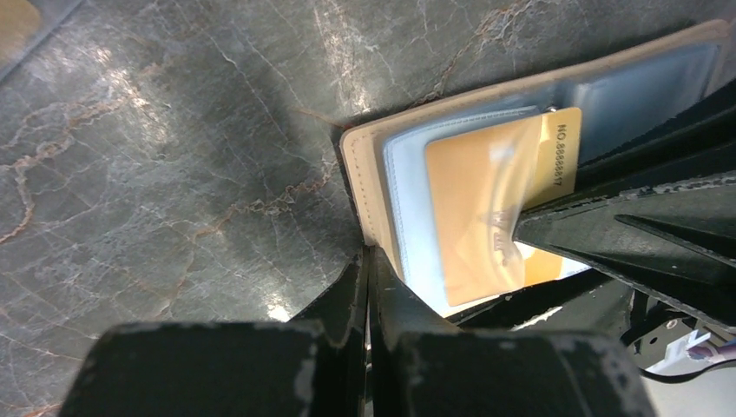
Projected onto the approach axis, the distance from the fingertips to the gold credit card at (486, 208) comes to 1.2 cm.
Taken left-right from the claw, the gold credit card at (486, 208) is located 4.5 cm right.
